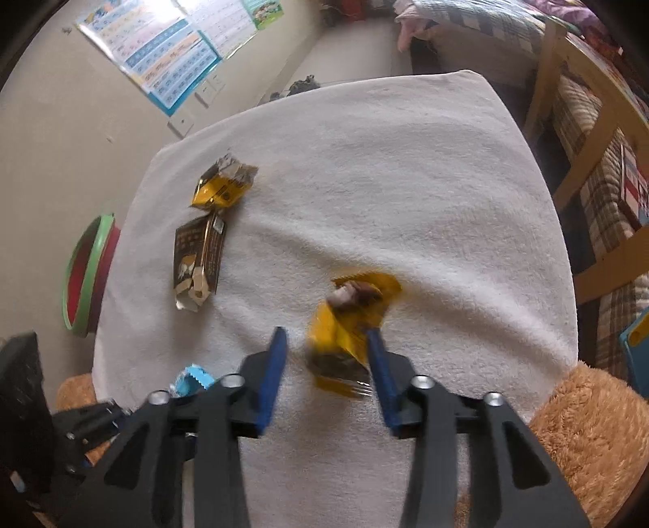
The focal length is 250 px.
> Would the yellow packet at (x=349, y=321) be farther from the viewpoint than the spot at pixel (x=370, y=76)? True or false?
false
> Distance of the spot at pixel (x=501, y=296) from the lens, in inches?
4.9in
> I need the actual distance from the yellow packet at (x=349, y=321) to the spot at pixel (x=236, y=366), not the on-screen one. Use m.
0.101m
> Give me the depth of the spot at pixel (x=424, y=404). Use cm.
6.7cm
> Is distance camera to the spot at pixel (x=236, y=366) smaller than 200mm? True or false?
true
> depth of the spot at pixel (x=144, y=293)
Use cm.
23.3cm
